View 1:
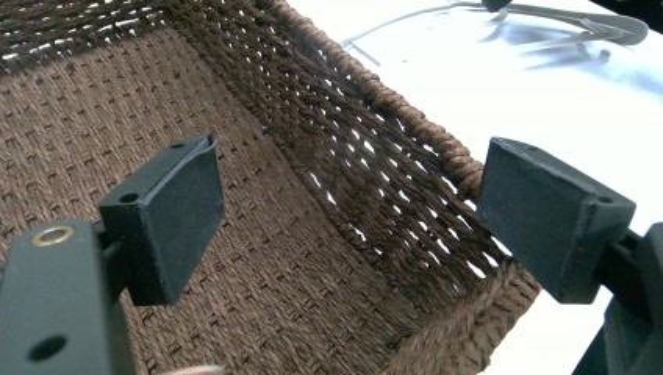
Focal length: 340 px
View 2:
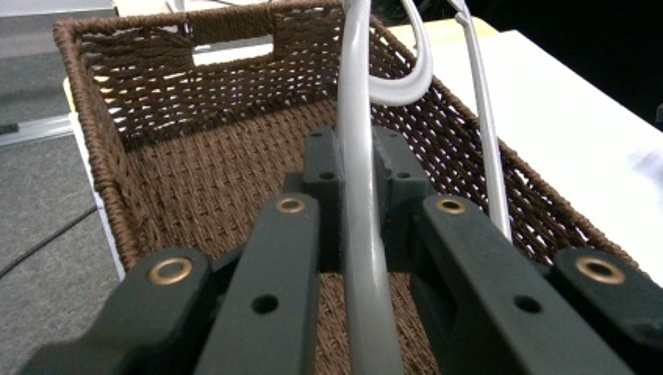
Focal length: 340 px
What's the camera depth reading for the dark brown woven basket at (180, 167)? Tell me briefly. I'd estimate 0.319 m.
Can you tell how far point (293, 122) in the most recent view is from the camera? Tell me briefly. About 0.389 m from the camera.
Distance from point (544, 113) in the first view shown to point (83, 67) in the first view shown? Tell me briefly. About 0.438 m apart.
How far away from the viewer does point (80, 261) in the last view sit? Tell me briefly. Close to 0.873 m.
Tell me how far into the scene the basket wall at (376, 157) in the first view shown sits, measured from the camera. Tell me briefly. Estimated at 0.170 m.
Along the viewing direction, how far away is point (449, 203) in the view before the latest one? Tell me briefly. It's roughly 0.141 m from the lens.
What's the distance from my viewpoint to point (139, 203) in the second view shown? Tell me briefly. That's 0.243 m.
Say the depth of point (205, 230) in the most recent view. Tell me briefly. I'd say 0.286 m.
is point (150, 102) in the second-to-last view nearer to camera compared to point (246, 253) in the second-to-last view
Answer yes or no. no
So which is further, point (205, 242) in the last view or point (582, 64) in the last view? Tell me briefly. Point (582, 64) in the last view, by depth.
